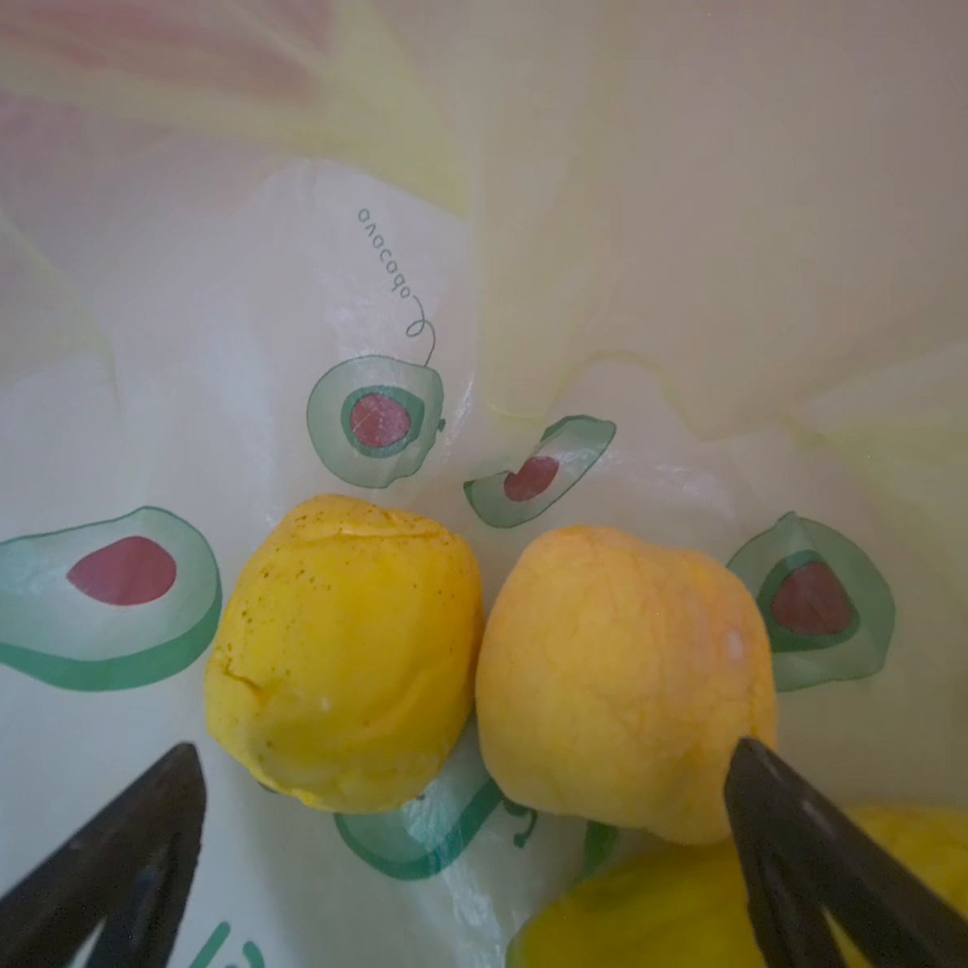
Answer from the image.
Q: Do the gripper's fingertips sit more than 3 inches away from the yellow-orange fruit at (623,683), measured in a straight line? True or false?
A: False
Q: Seen from the wrist camera, is moving the yellow fruit at (342,652) toward the yellow-orange fruit at (623,683) a move to the right or to the left?
A: Right
